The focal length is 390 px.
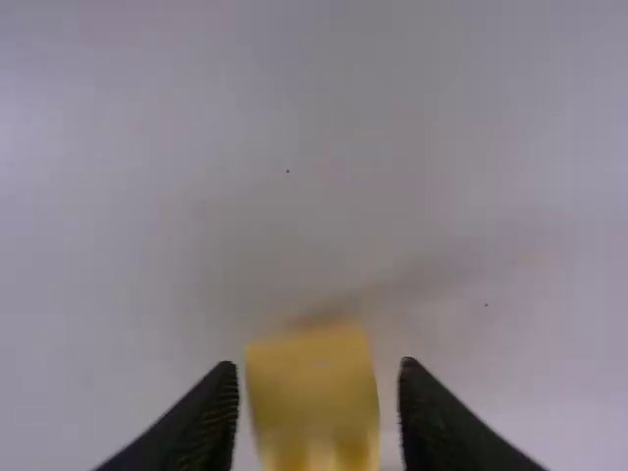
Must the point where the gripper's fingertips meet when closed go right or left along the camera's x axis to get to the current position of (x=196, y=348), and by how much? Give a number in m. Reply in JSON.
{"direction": "left", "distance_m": 0.036}

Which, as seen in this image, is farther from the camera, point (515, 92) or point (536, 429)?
point (536, 429)

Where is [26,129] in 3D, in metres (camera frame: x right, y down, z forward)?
(-0.068, -0.026, 0.089)

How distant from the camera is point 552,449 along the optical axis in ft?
0.435

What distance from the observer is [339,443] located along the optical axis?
0.266 ft

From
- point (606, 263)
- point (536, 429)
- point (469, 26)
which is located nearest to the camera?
point (469, 26)

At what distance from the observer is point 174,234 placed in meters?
0.100

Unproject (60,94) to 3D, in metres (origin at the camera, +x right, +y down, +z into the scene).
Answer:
(-0.058, -0.033, 0.086)

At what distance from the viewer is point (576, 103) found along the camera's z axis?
8.7cm

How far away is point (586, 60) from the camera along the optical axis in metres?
0.083

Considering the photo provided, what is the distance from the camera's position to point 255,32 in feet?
0.266

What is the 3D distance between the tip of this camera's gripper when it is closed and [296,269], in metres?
0.029

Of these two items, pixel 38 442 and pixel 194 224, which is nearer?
pixel 194 224

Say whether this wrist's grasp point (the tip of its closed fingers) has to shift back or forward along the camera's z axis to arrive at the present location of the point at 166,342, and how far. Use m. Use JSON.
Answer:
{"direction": "forward", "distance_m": 0.019}

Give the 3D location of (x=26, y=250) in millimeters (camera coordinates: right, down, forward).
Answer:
(-77, 3, 102)

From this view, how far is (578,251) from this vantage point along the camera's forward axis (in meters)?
0.102

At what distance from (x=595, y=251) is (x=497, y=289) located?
2.7 cm

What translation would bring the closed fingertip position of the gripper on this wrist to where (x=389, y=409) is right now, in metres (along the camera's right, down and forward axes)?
(0.023, 0.020, 0.030)

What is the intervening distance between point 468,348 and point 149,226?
0.097m

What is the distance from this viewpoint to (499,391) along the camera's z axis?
0.122 metres

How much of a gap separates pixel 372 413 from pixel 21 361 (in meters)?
0.108

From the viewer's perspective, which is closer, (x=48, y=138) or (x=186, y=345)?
(x=48, y=138)

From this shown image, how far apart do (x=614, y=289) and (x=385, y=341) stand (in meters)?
0.066

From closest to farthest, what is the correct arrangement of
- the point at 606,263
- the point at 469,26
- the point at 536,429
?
the point at 469,26 → the point at 606,263 → the point at 536,429

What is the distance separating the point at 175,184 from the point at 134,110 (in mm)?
19

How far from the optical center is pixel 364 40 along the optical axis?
82 millimetres

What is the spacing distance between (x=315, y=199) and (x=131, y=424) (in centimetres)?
10.0
